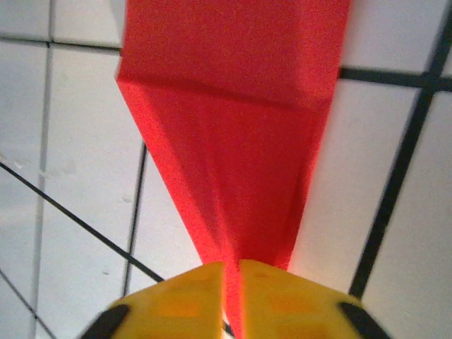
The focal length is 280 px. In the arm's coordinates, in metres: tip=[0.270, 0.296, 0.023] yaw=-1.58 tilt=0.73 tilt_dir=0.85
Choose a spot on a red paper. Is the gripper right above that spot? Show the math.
Red paper: at (227, 82)
Spot straight below the gripper: (244, 268)
Error right in the image ≈ -0.002 m
Error up in the image ≈ 0.065 m
Image right, in the arm's axes = (cos(yaw), sin(yaw)) = (cos(-1.58), sin(-1.58)) = (-0.009, -1.000)
Image up, in the arm's axes = (-sin(yaw), cos(yaw)) = (1.000, -0.009)
Move = error right · image right + error up · image up = -0.002 · (-0.009, -1.000) + 0.065 · (1.000, -0.009) = (0.065, 0.001) m
Goal = tip + move = (0.270, 0.296) + (0.065, 0.001) = (0.335, 0.297) m
Length of the move = √(0.065² + 0.001²) = 0.065 m
Lined up (within 0.02 m)? 0.065 ≥ 0.02, so no
